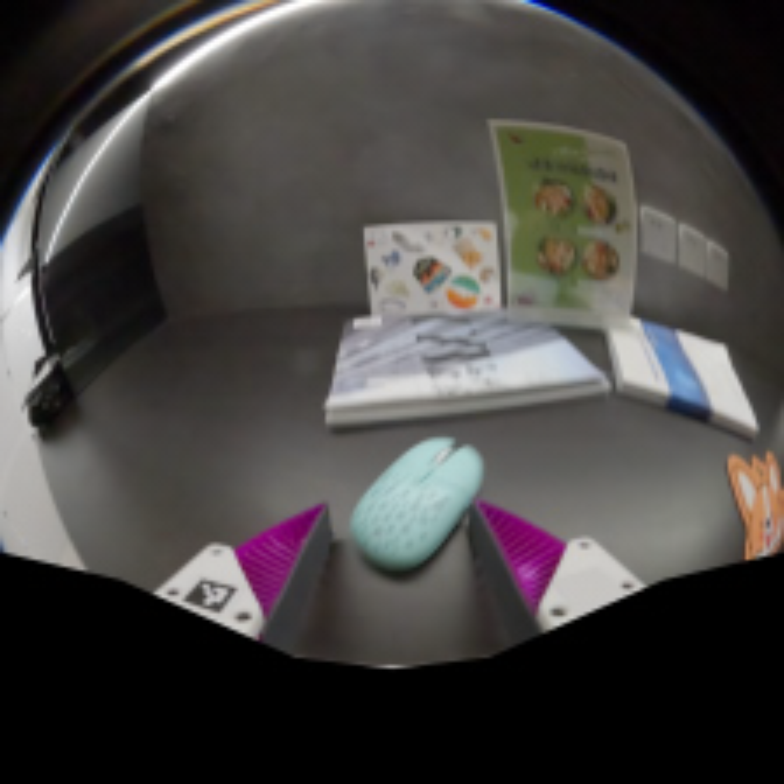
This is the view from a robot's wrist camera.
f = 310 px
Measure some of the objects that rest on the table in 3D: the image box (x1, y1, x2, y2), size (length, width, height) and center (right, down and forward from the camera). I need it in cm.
- mint green computer mouse: [350, 438, 483, 570]; [9.4, 4.7, 5.1]; [2.0, 7.2, 18.0] cm

